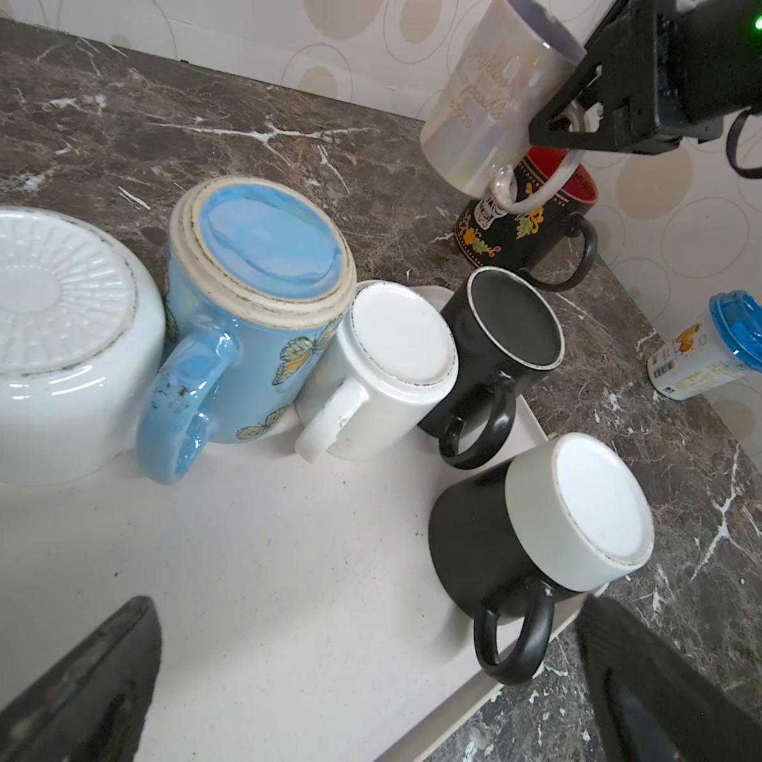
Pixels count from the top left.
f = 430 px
If you stood facing the lens, would the black mug at (501, 319) be on your right compared to the white mug at (383, 374)?
Answer: No.
Rebuilding this photo as paper cutout layers, should the blue butterfly mug at (260, 268) be placed behind the black mug at (501, 319)?
Answer: No.
Moving the blue butterfly mug at (260, 268) only sideways to close the gap with the white mug at (383, 374), does it go left or right?
Answer: Right.
If the blue butterfly mug at (260, 268) were spun around to face directly toward the black mug at (501, 319), which side of the picture would it be facing, right or left?
Answer: Right.
A robot must accept the correct claim about distance to the camera. Which does it accept: the black mug at (501, 319) is nearer or the blue butterfly mug at (260, 268) is nearer?
Answer: The blue butterfly mug is nearer.
